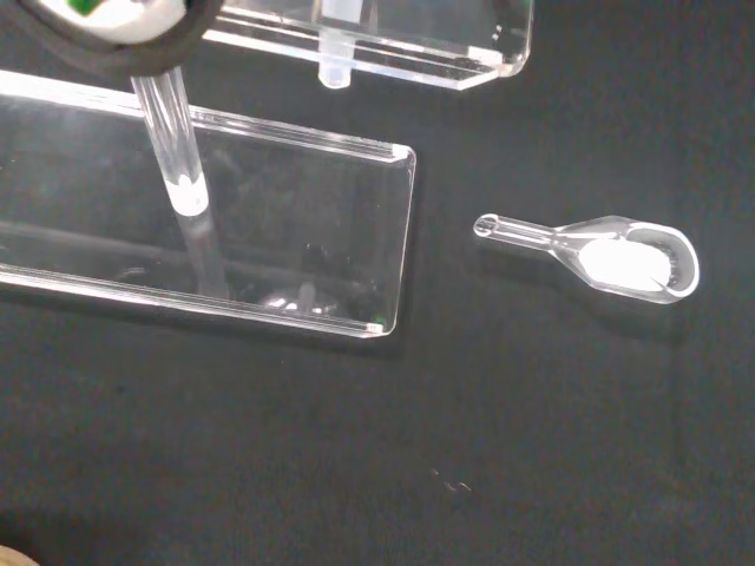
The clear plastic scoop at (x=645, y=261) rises two centimetres from the work surface.
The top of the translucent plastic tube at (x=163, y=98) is ten centimetres above the work surface.
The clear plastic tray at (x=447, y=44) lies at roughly fifteen centimetres from the camera.
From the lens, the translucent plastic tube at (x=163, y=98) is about twenty-four centimetres away.
